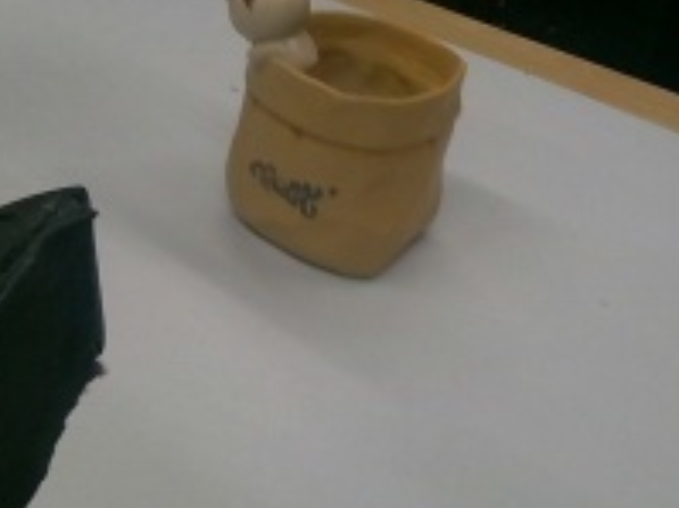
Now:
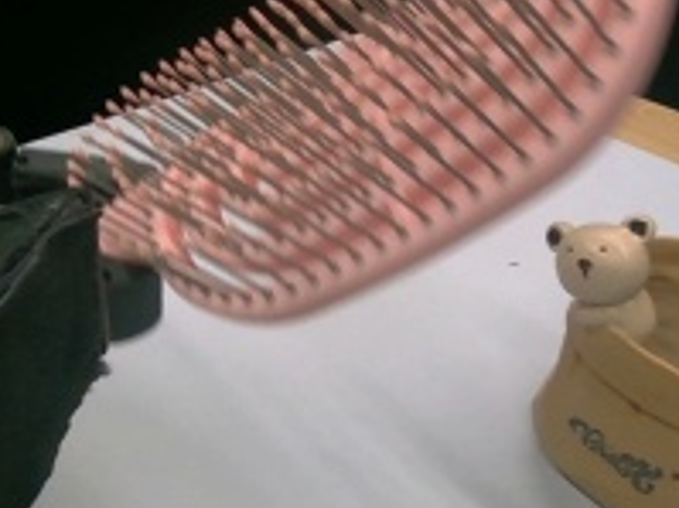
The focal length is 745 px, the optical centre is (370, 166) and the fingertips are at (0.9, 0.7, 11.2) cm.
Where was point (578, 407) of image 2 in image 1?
[255, 150]
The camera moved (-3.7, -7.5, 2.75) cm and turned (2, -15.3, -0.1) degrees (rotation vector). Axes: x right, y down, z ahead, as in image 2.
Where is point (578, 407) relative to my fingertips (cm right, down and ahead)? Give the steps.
In image 1: (255, 150)
Lens distortion: small
With the camera's turn undone = (255, 150) rotated by (-2, 15.3, 0.1) degrees = (455, 176)
Disparity in y = 176 - 407 = -231 px
Pixels from centre = 176 - 166 = 10 px
Depth = (focal length * move down - pixels from centre * move ahead) / disparity = (745 * (-7.5) - 10 * 2.75) / (-231) = (-5587.5 - 27.5) / (-231) = -5615 / (-231) = 24.3 cm
Right of the camera = (x - centre x) * depth / focal length = (578 - 370) * 24.3 / 745 = 6.8 cm
Down from the camera = (y - centre y) * depth / focal length = (407 - 166) * 24.3 / 745 = 7.9 cm
Offset = (right, down, depth) - fingertips = (6.8, 7.9, 24.3) - (0.9, 0.7, 11.2) = (5.9, 7.2, 13.1) cm
Between the fingers? no
